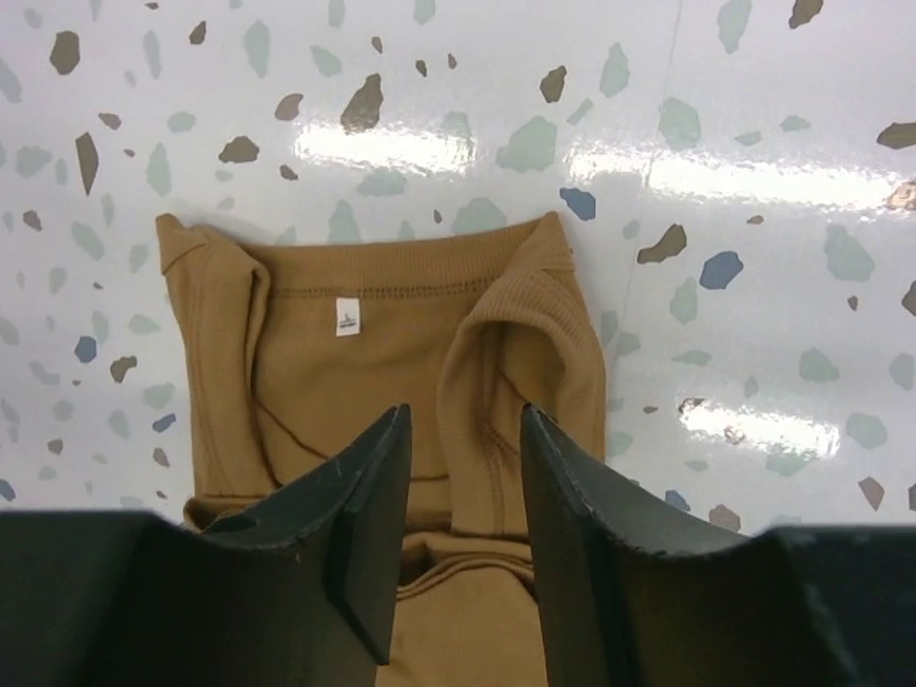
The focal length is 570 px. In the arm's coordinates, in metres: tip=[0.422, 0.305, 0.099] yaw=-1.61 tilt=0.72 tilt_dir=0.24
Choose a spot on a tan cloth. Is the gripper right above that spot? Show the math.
Tan cloth: pixel (475, 329)
Spot straight below the gripper: (509, 365)
Error right in the image: about -0.009 m
Error up in the image: about 0.016 m
Image right, in the arm's axes = (cos(yaw), sin(yaw)) = (cos(-1.61), sin(-1.61)) = (-0.039, -0.999)
Image up, in the arm's axes = (-sin(yaw), cos(yaw)) = (0.999, -0.039)
Move = error right * image right + error up * image up = -0.009 * (-0.039, -0.999) + 0.016 * (0.999, -0.039) = (0.016, 0.008) m
Target = tip + move = (0.422, 0.305) + (0.016, 0.008) = (0.438, 0.313) m
Distance to move = sqrt(0.016^2 + 0.008^2) = 0.018 m
Lined up (within 0.02 m)? 0.018 < 0.02, so yes
